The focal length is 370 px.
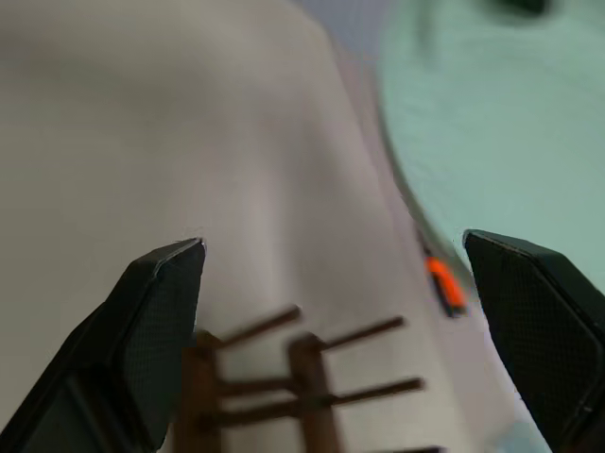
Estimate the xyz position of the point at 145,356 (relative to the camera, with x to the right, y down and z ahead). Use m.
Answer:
(-0.027, 0.023, 0.065)

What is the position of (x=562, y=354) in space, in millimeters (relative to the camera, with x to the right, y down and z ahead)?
(47, 23, 66)

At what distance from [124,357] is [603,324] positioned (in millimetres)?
78

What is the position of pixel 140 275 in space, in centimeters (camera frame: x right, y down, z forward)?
(-3.1, 1.0, 7.3)

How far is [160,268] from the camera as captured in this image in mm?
75

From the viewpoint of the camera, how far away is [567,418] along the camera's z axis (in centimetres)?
6.5

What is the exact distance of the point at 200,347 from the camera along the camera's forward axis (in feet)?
0.744

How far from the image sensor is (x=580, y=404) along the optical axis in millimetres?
62

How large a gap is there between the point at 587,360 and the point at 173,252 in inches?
3.18

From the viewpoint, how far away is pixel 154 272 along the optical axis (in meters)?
0.073

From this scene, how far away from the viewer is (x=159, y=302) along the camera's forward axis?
0.236ft

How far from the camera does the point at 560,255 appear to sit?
0.075 metres

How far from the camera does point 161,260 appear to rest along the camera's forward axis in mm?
78

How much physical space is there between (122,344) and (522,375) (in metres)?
0.078

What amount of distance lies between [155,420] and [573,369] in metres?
0.075

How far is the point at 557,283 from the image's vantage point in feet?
0.225
